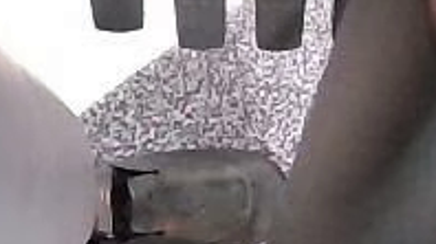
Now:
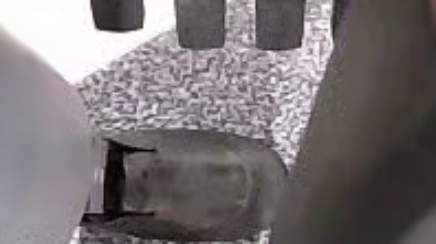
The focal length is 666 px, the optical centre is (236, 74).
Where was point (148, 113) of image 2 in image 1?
[147, 138]
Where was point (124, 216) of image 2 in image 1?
[134, 238]
